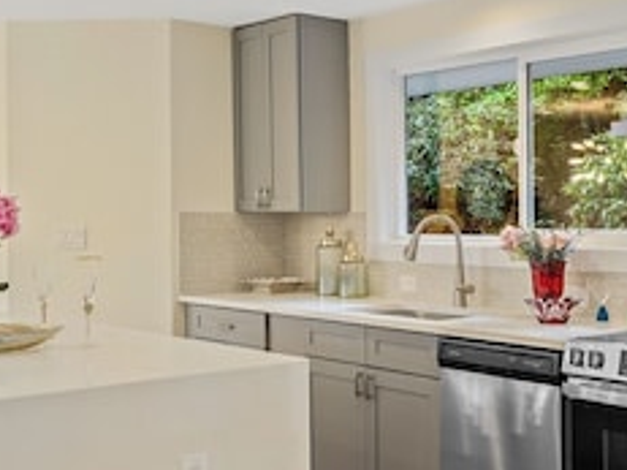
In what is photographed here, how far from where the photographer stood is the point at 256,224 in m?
5.70

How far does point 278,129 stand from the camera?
17.4 feet

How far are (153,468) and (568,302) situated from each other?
6.20 feet

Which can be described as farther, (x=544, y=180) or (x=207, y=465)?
(x=544, y=180)

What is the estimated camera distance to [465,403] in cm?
365

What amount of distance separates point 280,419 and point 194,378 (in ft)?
0.99

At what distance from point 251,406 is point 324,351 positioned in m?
1.60

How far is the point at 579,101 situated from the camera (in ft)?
13.7

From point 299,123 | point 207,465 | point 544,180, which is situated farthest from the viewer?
point 299,123

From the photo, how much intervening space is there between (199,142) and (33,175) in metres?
0.85

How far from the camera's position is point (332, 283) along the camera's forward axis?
5200 millimetres

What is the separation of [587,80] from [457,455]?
167 cm

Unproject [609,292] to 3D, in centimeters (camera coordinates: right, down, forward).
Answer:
(119, 23, 388)

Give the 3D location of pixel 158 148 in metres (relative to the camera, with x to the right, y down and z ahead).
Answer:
(-0.79, -0.46, 5.48)

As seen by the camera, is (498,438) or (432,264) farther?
(432,264)

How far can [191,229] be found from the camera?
5491mm

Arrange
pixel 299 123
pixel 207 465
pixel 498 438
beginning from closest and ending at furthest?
pixel 207 465
pixel 498 438
pixel 299 123

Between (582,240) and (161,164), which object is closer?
(582,240)

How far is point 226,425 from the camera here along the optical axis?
276 cm

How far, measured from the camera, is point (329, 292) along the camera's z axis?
5.21 m

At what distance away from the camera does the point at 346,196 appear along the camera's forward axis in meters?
5.29

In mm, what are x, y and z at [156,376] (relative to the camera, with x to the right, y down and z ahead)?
(-388, 360, 2647)

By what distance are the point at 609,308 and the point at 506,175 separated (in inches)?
36.7
